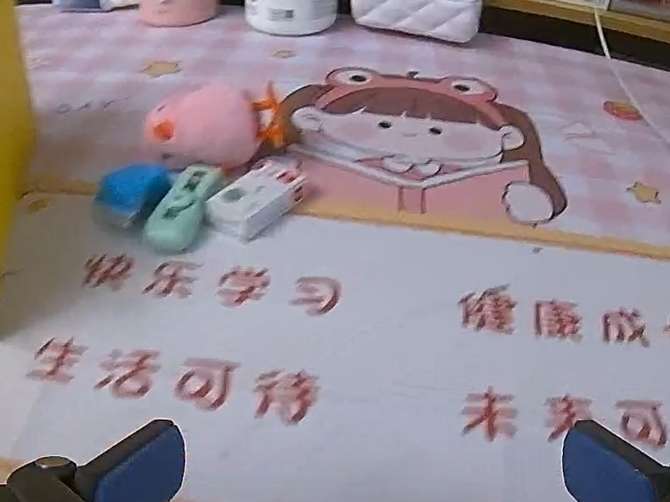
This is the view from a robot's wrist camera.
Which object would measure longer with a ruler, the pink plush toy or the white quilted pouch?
The white quilted pouch.

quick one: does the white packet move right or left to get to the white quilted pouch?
Right.

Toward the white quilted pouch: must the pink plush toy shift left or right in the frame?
Right.

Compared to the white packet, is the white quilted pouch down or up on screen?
Up.

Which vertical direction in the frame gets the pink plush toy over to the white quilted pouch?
Up.

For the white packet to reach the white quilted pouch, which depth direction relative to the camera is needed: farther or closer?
Farther.

